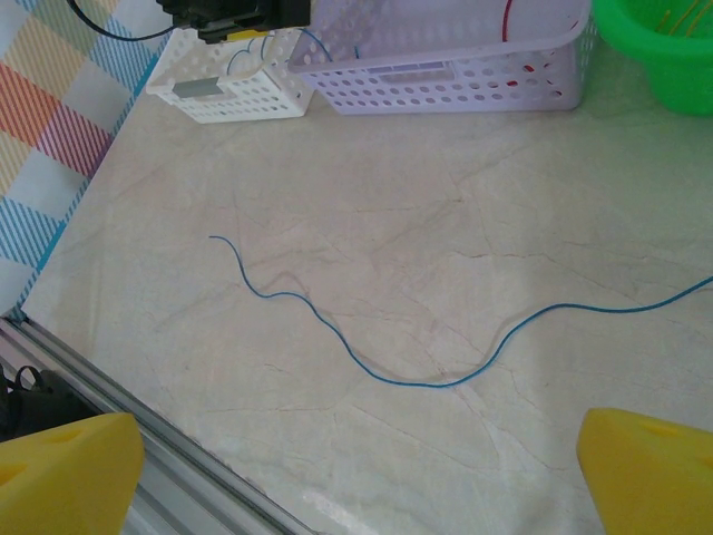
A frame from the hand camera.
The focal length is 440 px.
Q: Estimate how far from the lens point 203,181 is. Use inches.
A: 21.6 in
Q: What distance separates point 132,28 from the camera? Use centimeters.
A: 76.6 cm
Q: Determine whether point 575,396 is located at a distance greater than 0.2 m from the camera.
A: Yep
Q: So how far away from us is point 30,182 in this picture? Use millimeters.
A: 689 mm
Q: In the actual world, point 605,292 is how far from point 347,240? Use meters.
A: 0.212 m
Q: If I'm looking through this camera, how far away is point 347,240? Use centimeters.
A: 40.4 cm
